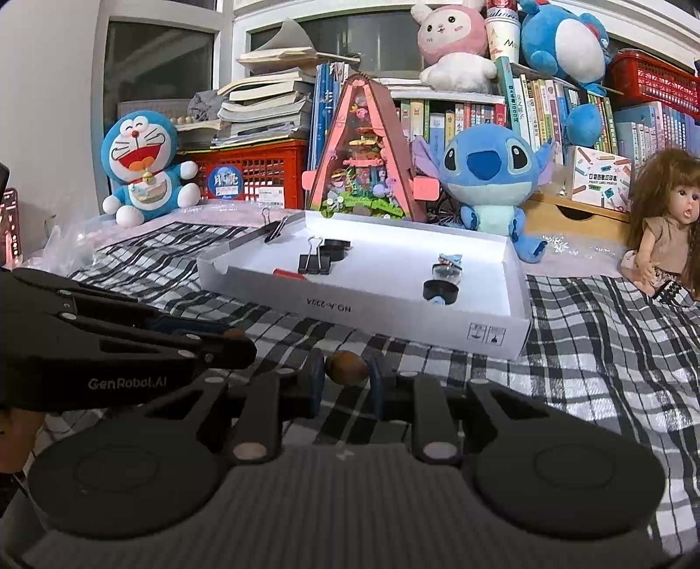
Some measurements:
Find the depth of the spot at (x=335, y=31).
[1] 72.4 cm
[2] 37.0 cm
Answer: 1
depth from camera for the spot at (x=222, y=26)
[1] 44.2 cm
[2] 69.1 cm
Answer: 2
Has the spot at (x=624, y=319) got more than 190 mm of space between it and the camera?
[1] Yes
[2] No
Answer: 1
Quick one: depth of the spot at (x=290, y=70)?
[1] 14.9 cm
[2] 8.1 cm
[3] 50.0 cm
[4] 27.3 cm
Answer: 3
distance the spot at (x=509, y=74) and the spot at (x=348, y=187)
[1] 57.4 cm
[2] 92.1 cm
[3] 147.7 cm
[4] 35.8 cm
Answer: 4
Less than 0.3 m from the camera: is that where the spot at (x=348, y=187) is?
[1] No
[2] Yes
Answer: 1
